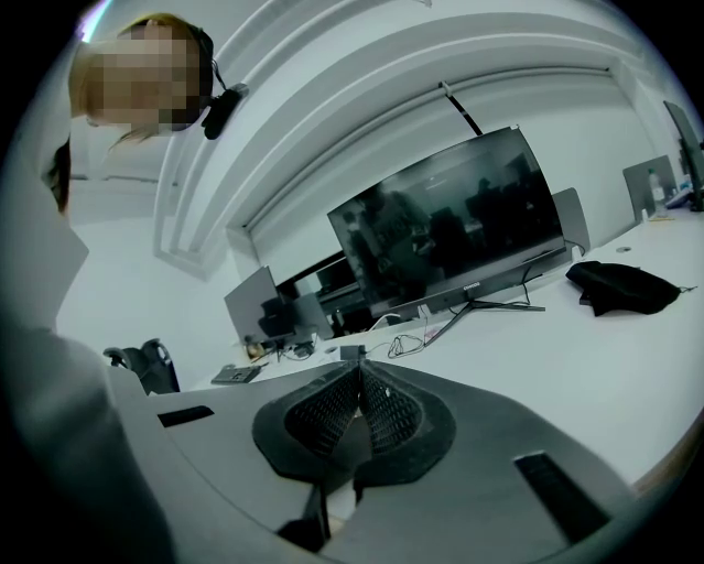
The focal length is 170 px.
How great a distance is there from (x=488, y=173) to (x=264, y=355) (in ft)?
4.303

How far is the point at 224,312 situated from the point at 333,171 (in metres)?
1.568

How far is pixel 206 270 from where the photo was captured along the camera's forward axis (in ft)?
4.705

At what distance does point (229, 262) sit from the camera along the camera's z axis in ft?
3.869

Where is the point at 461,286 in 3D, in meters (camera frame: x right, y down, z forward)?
(0.284, 0.013, 0.386)

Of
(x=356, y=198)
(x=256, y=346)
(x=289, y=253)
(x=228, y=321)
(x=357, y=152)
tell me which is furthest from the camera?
(x=228, y=321)

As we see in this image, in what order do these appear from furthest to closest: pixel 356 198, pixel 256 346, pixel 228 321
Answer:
pixel 228 321
pixel 256 346
pixel 356 198

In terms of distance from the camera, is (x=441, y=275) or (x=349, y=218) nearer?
(x=441, y=275)

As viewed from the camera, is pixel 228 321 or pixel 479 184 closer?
pixel 479 184

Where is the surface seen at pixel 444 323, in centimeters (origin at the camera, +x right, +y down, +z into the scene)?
(28.8, 13.0, 46.9)

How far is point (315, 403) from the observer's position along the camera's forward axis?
0.068 metres

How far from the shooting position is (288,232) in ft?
3.654

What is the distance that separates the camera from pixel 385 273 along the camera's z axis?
0.464m

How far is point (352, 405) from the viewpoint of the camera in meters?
0.093

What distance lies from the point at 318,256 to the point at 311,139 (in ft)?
2.243

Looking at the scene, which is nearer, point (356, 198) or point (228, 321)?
point (356, 198)

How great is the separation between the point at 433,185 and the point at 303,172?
88.5 centimetres

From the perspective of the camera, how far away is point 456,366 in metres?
0.285

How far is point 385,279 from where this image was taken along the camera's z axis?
468 mm

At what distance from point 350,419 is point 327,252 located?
96.6cm

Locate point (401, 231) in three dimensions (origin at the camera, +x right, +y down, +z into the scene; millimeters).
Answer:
(130, -132, 416)

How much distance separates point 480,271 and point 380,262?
0.268m

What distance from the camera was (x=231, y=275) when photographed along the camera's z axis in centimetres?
119.8
